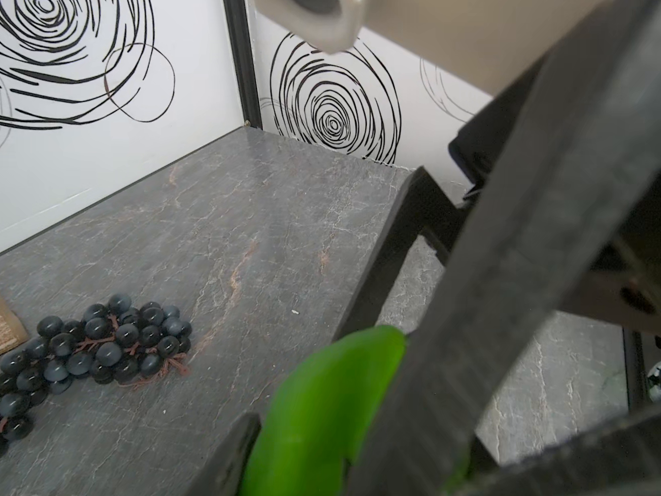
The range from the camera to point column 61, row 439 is 11.7 inches.
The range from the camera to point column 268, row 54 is 27.5 inches.
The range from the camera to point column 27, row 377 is 11.9 inches.
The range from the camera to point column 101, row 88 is 21.2 inches.
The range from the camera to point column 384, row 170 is 23.5 inches.
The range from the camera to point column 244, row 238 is 18.7 inches.
